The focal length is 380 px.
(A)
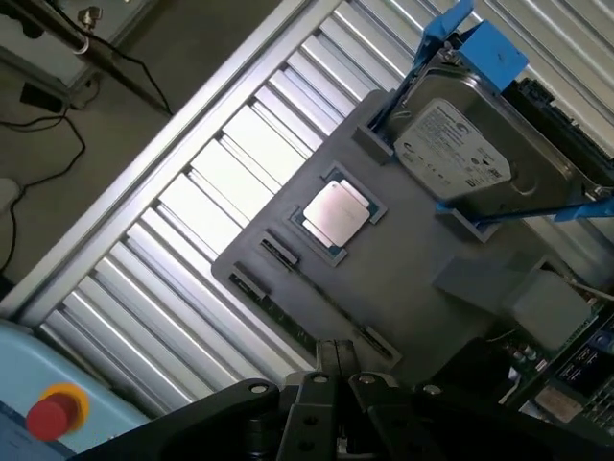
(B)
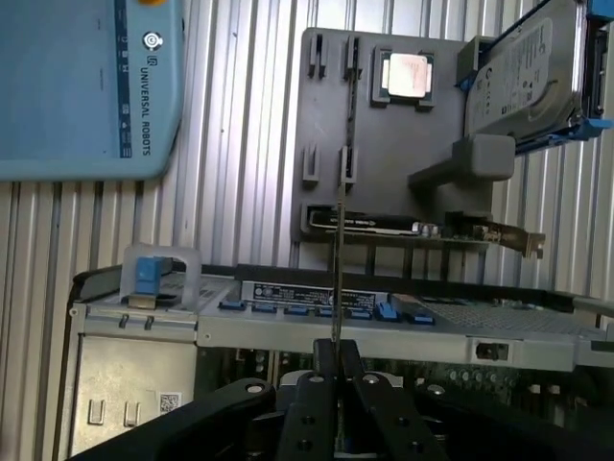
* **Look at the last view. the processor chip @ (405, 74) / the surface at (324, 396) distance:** 35.1 centimeters.
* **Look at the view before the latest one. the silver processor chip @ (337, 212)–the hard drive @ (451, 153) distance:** 10.0 centimeters.
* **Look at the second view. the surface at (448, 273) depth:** 39.7 centimeters.
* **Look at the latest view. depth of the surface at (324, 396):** 9.8 centimeters.
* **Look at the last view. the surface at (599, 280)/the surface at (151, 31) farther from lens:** The surface at (599, 280).
